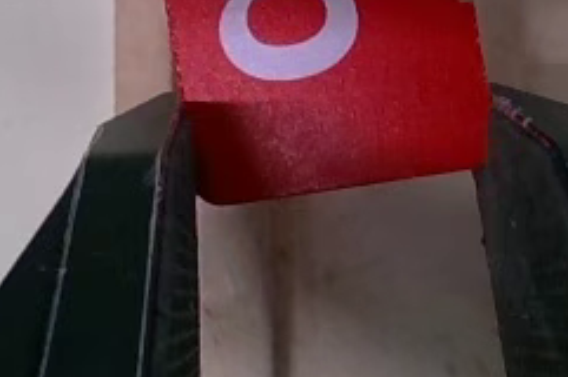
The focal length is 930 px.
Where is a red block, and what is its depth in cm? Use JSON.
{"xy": [321, 17], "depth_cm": 9.5}
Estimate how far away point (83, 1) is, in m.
0.13
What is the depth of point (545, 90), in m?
0.12
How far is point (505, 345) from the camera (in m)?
0.09
